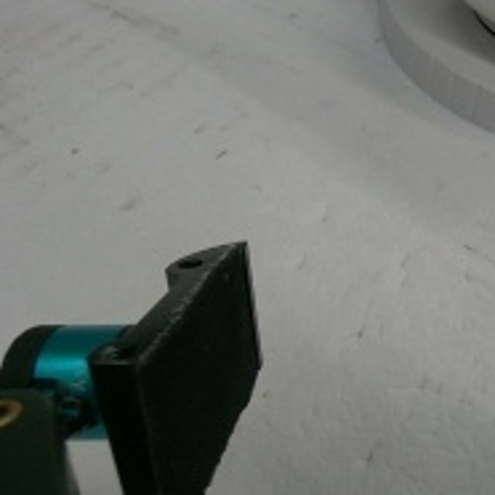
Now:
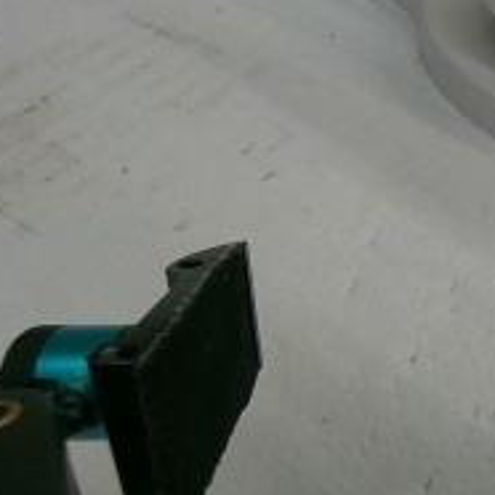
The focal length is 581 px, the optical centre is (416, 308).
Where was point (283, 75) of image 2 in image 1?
[241, 55]
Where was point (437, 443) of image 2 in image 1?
[381, 416]
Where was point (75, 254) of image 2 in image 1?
[20, 234]
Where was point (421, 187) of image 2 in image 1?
[377, 163]
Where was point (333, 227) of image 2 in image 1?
[285, 204]
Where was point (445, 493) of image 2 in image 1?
[386, 466]
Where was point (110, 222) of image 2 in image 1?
[57, 202]
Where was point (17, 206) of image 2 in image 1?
out of view
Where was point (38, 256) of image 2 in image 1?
out of view
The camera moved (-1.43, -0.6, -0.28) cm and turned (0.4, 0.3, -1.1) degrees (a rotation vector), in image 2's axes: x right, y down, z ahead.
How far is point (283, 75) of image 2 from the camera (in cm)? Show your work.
Same point in image 1: (241, 55)
Lens distortion: small
With the camera's turn undone = (241, 55) rotated by (-0.4, -0.3, 1.1) degrees = (243, 56)
Shift in x = 243 - 283 = -40 px
Pixels from centre = 243 - 416 = -173 px
Depth = (focal length * move right - pixels from centre * move ahead) / shift = (581 * (-1.43) - (-173) * (-0.28)) / (-40) = (-830.83 - 48.44) / (-40) = -879.27 / (-40) = 22.0 cm
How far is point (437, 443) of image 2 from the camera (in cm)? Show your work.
Same point in image 1: (381, 416)
Lens distortion: small
With the camera's turn undone = (381, 416) rotated by (-0.4, -0.3, 1.1) degrees = (376, 420)
Shift in x = 376 - 437 = -61 px
Pixels from centre = 376 - 416 = -40 px
Depth = (focal length * move right - pixels from centre * move ahead) / shift = (581 * (-1.43) - (-40) * (-0.28)) / (-61) = (-830.83 - 11.2) / (-61) = -842.03 / (-61) = 13.8 cm
